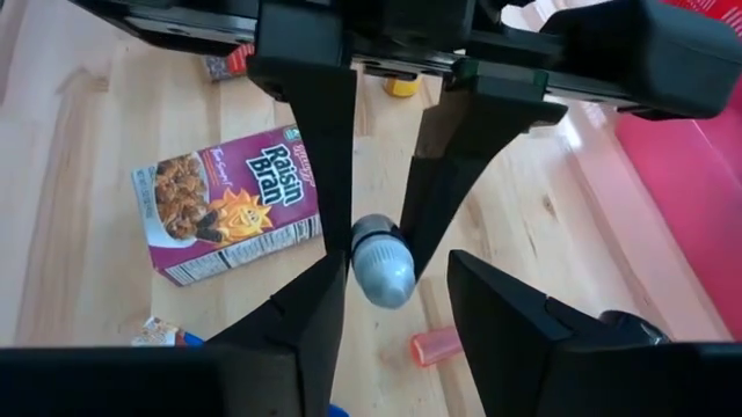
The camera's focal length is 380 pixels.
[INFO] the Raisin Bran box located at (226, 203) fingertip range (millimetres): 163
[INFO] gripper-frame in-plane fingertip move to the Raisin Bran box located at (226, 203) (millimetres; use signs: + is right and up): -100, -26
